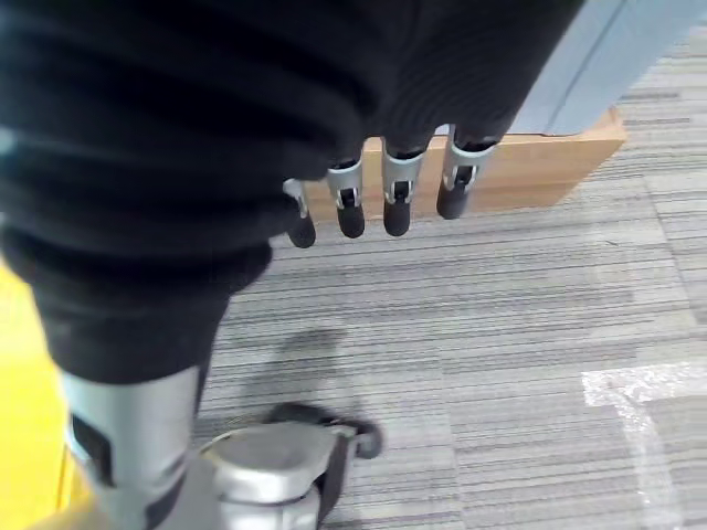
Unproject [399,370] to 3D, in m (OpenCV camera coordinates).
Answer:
(0.115, 0.163, 0.643)

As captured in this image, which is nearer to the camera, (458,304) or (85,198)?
(85,198)

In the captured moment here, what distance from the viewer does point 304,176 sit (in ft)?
0.258

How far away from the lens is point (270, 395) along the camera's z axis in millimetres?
613

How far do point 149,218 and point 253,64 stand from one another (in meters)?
0.036

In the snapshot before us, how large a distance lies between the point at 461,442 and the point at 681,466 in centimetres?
39.9

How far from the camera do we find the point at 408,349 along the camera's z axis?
0.655 m

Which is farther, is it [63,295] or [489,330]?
[489,330]

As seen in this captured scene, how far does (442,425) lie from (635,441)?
1.144ft

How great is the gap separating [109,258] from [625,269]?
89.7cm

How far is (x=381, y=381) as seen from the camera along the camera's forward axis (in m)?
0.636

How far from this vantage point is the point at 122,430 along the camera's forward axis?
98 mm

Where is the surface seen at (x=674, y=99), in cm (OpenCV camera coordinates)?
(81.7, -44.1, 83.8)

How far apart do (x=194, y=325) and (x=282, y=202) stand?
0.042m

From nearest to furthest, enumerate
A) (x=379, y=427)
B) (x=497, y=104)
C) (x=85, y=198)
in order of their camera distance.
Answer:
(x=85, y=198) < (x=497, y=104) < (x=379, y=427)

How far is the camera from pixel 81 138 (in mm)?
53

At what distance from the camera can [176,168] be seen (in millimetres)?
62

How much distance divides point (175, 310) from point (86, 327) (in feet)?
0.062

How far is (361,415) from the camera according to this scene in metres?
0.620

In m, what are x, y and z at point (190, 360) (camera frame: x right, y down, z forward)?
(-0.041, 0.022, 0.100)

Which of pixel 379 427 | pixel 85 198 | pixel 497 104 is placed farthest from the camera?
pixel 379 427

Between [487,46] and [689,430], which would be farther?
[689,430]

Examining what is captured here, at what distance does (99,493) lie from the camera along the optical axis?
10.7 cm
